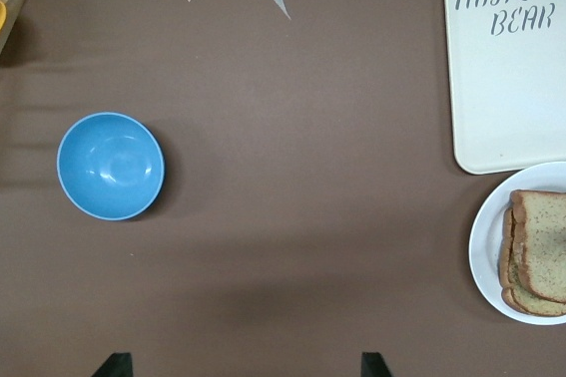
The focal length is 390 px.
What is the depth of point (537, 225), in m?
0.49
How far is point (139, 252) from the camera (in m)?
0.55
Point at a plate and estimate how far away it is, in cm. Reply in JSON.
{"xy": [552, 176], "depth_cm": 50.4}
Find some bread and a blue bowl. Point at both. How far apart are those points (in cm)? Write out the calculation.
Bread: pixel (550, 247), depth ≈ 48.3 cm
Blue bowl: pixel (111, 165), depth ≈ 51.8 cm
Gap across the image ≈ 57.8 cm
Depth gap = 51.8 - 48.3 = 3.5 cm
Distance = √(gap across the image² + depth gap²) = √(57.8² + 3.5²) = 57.9 cm
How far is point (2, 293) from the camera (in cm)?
55.6
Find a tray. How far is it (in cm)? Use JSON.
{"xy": [516, 25], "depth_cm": 49.8}
